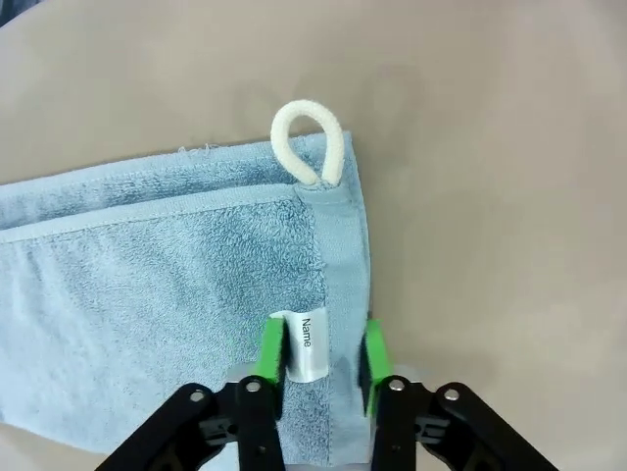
How far from the camera would you say the surface at 91,412 is?
18.1 cm.

camera to the white tag at 305,345 distance pls
13.7 cm.

how far between the surface at 563,87 and the white tag at 305,345
16.3 cm.

Compute the depth of the surface at 563,87 in camera coordinates.
12.3 cm.

Which of these is closer to the viewer: the surface at 572,395 or the surface at 578,109?
The surface at 578,109.

Depth reading at the surface at 501,318?
15.4 cm.

